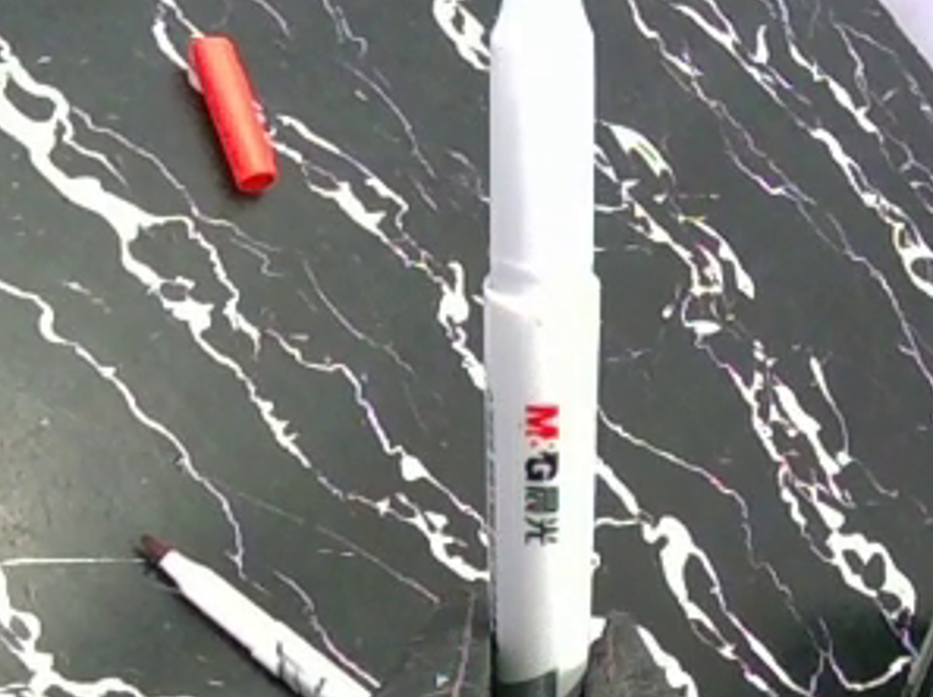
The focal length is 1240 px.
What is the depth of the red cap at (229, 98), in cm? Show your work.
Real size ~ 4.5 cm
Opposite edges: (205, 34), (263, 187)
Apparent size = sqrt((263 - 205)**2 + (187 - 34)**2) = 164 px
Distance = focal length * real size / apparent size = 1240 * 4.5 / 164 = 34.0 cm
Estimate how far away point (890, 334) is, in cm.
48.8
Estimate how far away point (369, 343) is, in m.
0.34
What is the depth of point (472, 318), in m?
0.36
